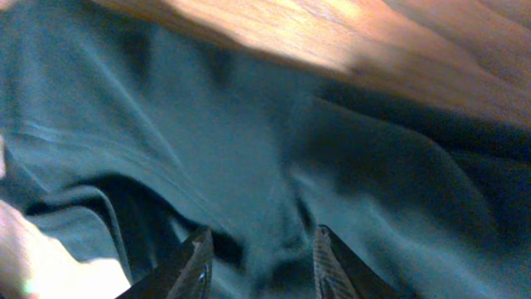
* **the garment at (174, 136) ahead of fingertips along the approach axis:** 2.9 inches
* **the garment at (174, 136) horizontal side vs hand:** left
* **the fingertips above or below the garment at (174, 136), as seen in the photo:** below
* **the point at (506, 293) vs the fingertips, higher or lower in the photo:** lower
